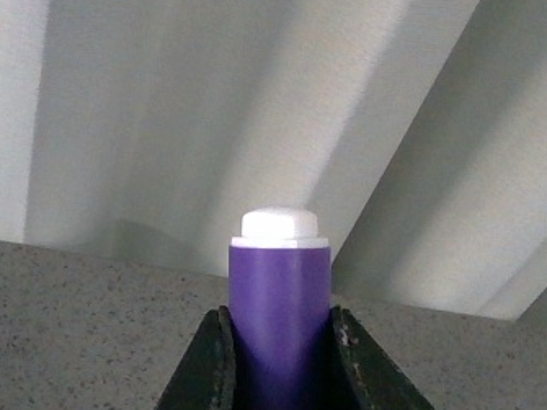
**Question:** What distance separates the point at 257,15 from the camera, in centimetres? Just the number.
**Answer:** 34.8

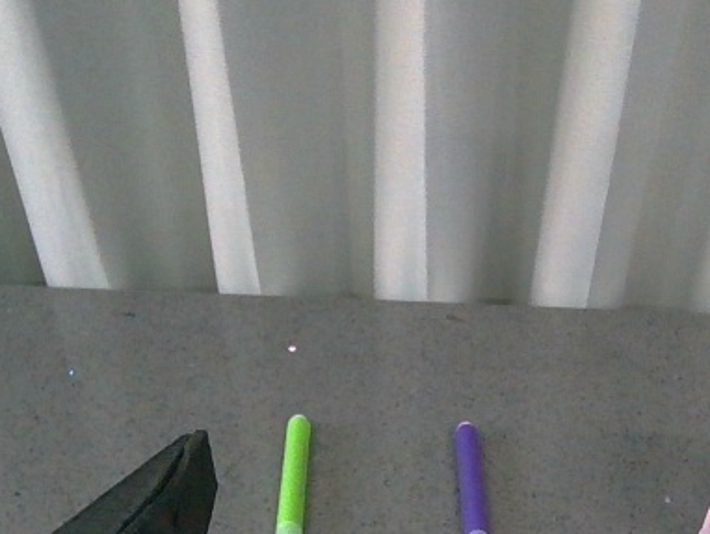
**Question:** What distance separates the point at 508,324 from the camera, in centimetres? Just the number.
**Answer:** 64.1

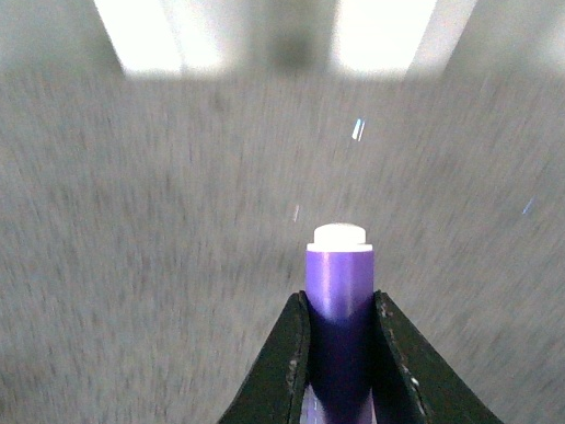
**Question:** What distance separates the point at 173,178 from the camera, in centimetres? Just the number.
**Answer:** 22.8

